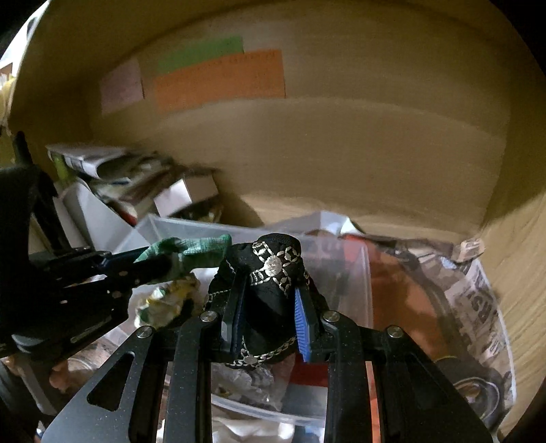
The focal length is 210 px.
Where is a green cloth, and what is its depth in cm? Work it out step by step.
Location: (188, 254)
Opposite edges: (179, 238), (190, 272)
Size in pixels = sqrt((190 - 179)^2 + (272 - 238)^2) = 36 px
Actual size: about 3.2 cm
Depth = focal length * actual size / size in pixels = 210 * 3.2 / 36 = 18.7 cm
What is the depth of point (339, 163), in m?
0.246
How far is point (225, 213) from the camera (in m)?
0.358
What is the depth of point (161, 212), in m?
0.290
